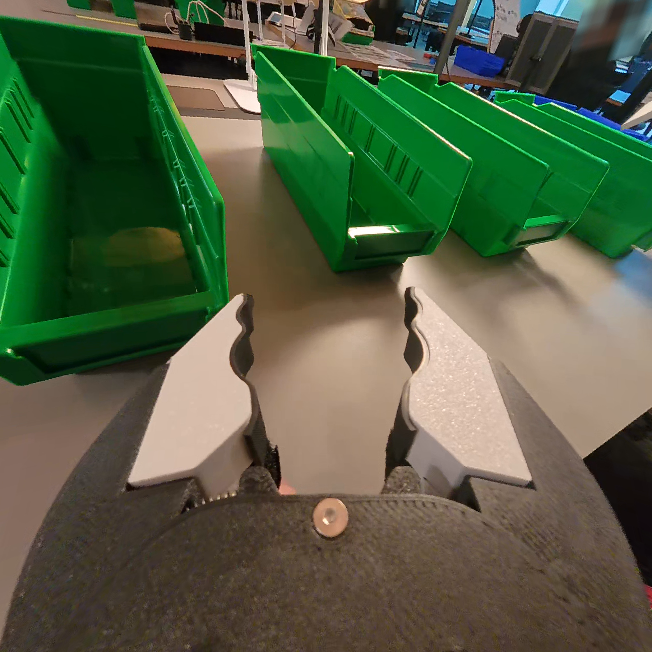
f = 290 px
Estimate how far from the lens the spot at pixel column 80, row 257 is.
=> 0.221 meters
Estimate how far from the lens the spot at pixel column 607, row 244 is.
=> 0.373 meters
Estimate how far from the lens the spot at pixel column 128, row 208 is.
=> 0.266 meters
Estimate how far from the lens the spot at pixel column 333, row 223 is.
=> 0.229 meters
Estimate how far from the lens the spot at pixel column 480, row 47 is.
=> 3.593 meters
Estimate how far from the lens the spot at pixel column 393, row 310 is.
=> 0.247 meters
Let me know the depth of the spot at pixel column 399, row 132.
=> 0.273 meters
